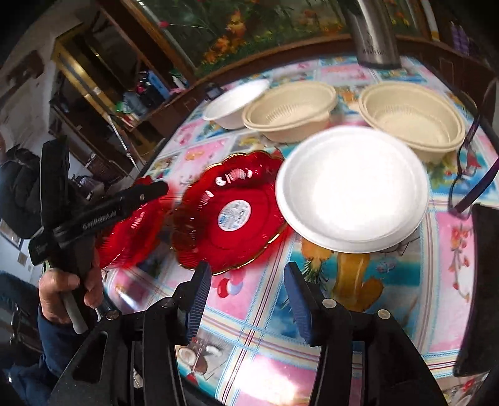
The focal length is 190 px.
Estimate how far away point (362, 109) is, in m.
0.163
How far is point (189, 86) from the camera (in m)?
1.290
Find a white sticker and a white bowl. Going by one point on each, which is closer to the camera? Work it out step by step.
White sticker: at (236, 212), depth ≈ 23.2 cm
White bowl: at (352, 188), depth ≈ 15.9 cm
Comparison: 15.9 < 23.2
Closer: white bowl
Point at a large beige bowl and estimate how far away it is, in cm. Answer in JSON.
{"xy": [292, 111], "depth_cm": 29.2}
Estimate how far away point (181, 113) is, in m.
1.406
